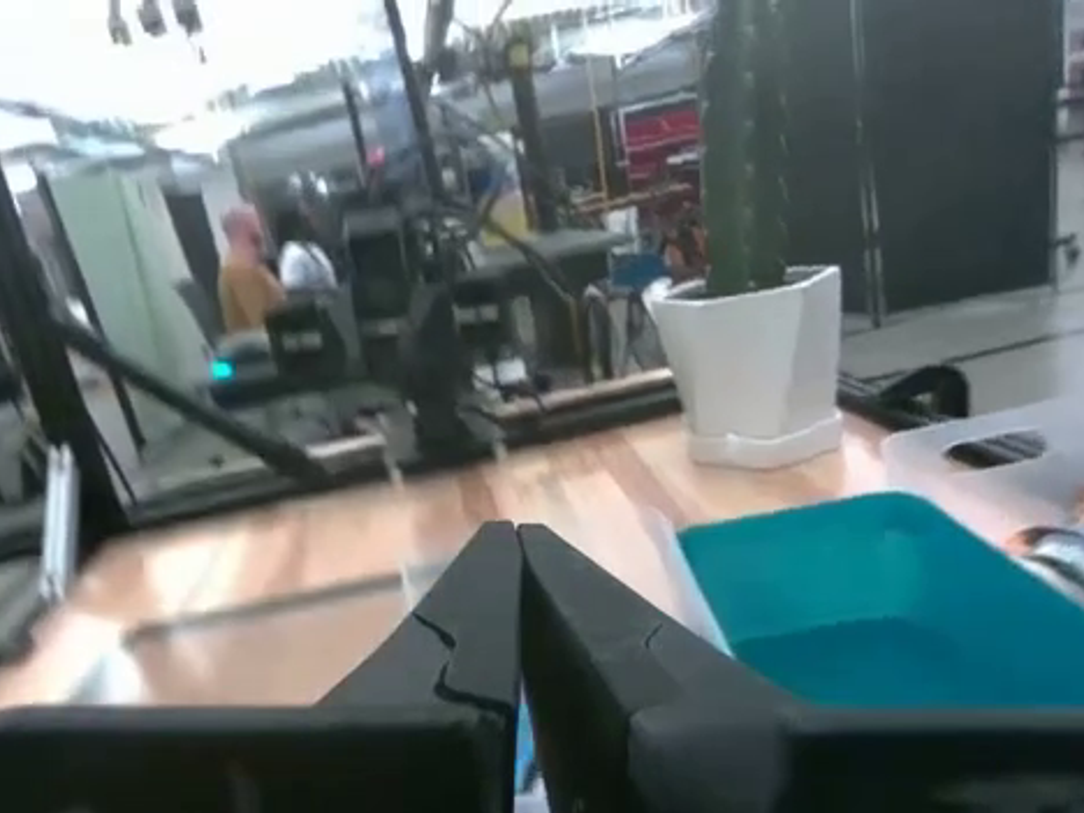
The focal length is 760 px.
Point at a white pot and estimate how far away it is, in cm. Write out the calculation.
Pixel: (751, 346)
Opposite edges: (745, 296), (773, 467)
Size in the image = √((773 − 745)² + (467 − 296)²) = 173 px
Actual size ≈ 14.1 cm
Distance = focal length × actual size / size in the image = 760 × 14.1 / 173 = 61.9 cm
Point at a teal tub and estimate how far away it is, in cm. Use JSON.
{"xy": [881, 612], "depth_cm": 38.9}
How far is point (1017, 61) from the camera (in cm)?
312.8
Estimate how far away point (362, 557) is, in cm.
61.1
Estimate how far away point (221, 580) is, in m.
0.627
